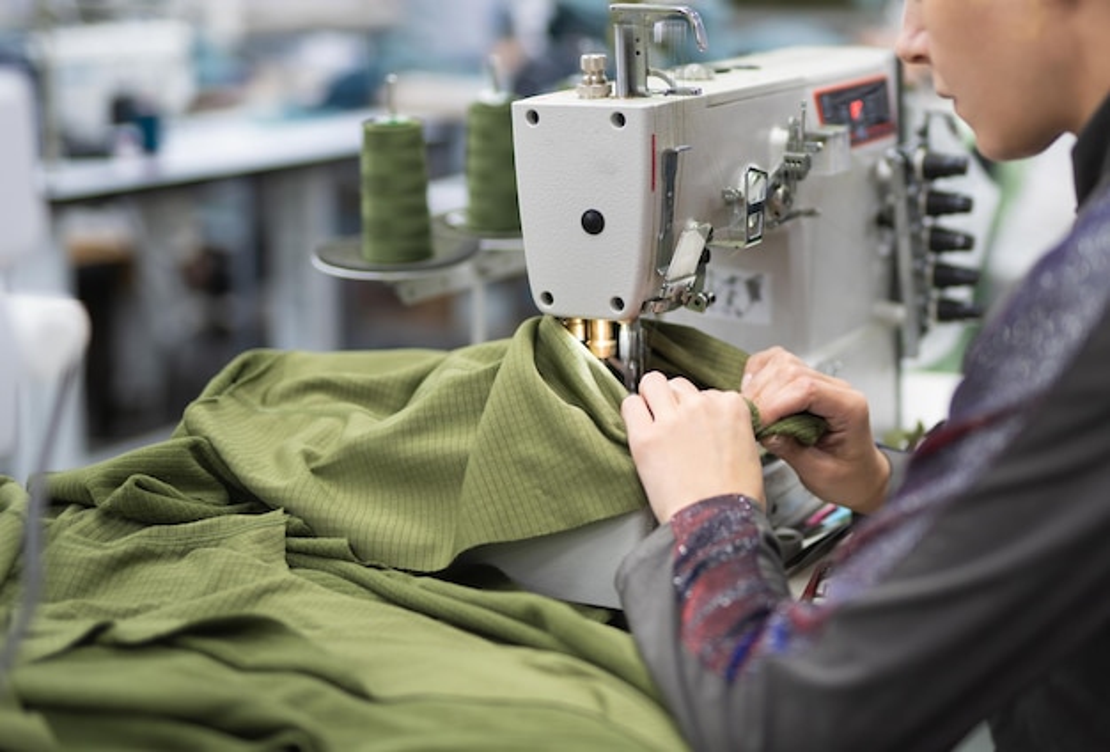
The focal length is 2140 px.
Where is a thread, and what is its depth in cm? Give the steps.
Pixel: (394, 192)
Opposite edges: (390, 117), (398, 263)
Size in the image = sqrt((398 - 390)^2 + (263 - 117)^2) = 146 px
True size: about 14.3 cm
Depth = focal length * true size / size in the image = 2140 * 14.3 / 146 = 209.6 cm
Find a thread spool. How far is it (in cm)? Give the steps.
Pixel: (492, 158)
Opposite edges: (492, 55), (492, 231)
Size in the image = 231 - 55 = 176 px
True size: about 18.2 cm
Depth = focal length * true size / size in the image = 2140 * 18.2 / 176 = 221.3 cm
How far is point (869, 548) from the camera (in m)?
1.251
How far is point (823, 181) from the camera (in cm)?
177.1
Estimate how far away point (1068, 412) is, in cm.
118.1
